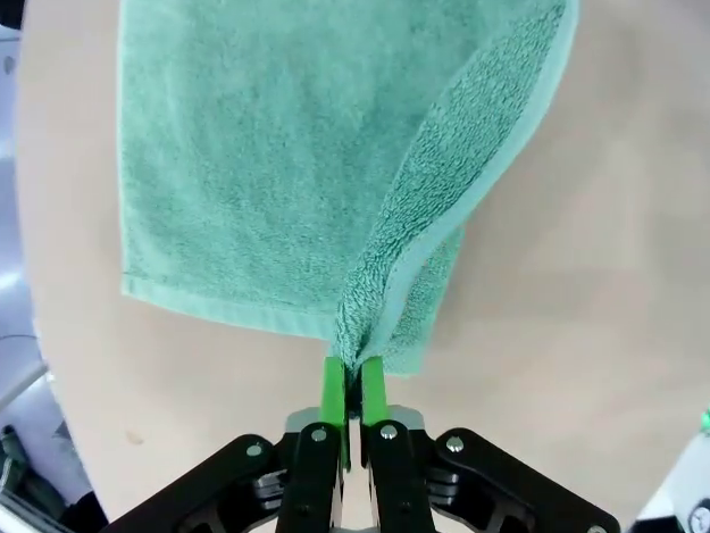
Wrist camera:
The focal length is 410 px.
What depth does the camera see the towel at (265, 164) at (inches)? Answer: Close to 8.8 inches.
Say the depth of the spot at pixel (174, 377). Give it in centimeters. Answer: About 28.9 centimeters.
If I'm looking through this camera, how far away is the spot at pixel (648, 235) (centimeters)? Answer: The camera is 20.6 centimeters from the spot at pixel (648, 235).
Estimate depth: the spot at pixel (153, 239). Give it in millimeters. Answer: 251 millimeters.
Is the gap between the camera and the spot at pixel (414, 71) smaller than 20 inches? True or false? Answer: true
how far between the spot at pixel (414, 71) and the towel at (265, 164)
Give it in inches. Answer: ~3.8 inches
